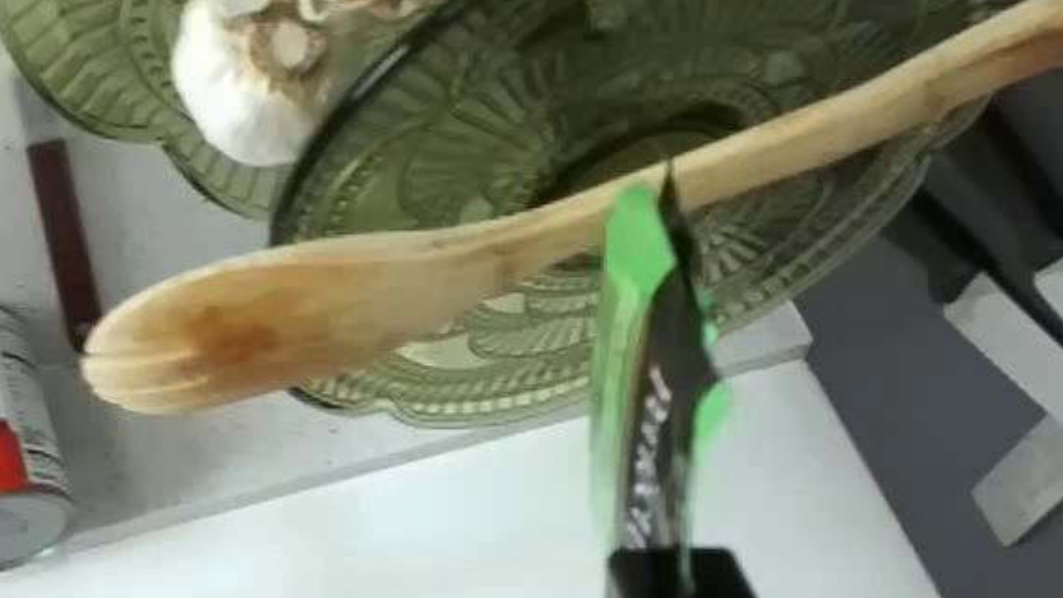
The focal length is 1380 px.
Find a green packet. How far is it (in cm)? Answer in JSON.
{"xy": [657, 394], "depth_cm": 15.4}
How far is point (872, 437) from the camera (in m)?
0.788
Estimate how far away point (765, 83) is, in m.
0.347
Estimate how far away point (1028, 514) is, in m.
0.674
